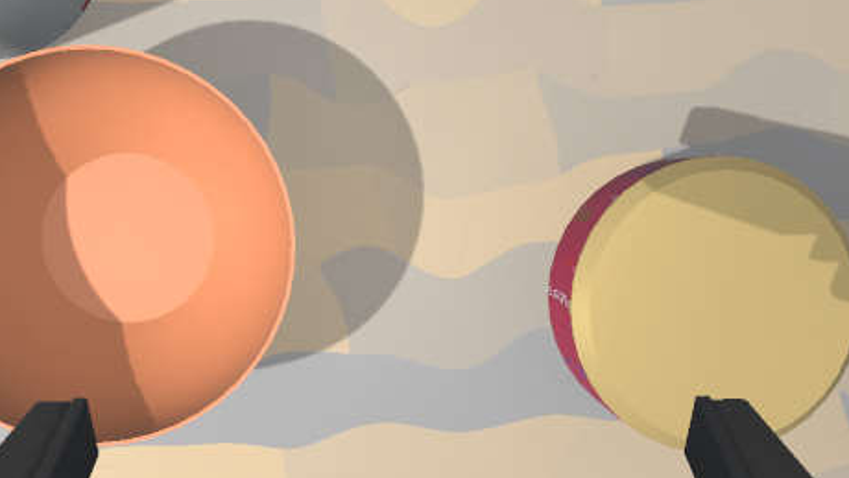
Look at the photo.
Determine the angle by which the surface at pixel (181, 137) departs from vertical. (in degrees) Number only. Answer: 48
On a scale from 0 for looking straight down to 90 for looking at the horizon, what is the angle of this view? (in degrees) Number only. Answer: 7
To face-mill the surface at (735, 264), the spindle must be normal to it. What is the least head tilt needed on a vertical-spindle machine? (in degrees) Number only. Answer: 0
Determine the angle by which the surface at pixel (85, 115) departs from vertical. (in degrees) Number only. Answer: 46
